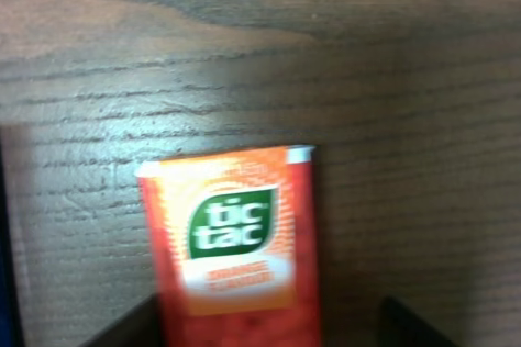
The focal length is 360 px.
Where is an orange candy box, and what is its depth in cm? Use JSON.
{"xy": [231, 262], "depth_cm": 8.0}
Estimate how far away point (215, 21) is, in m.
0.087
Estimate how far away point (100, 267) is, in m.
0.096
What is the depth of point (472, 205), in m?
0.096
